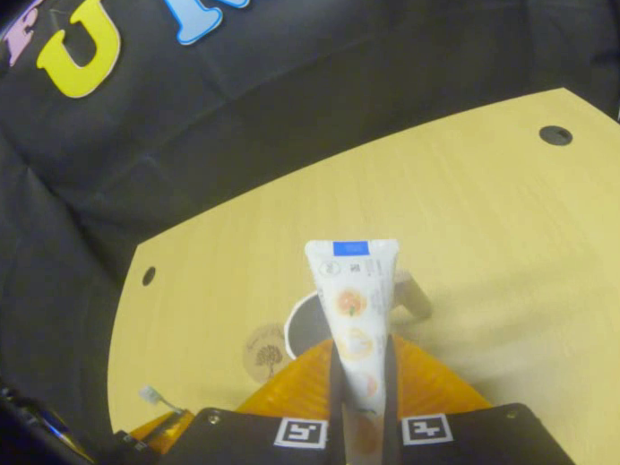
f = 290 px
The photo places the spot at pixel (157, 367) at a depth of 404 mm.
Looking at the spot at pixel (325, 20) and the spot at pixel (151, 242), the one further back is the spot at pixel (151, 242).
Of the two, the spot at pixel (336, 298) and the spot at pixel (583, 271), the one nearest the camera is the spot at pixel (336, 298).
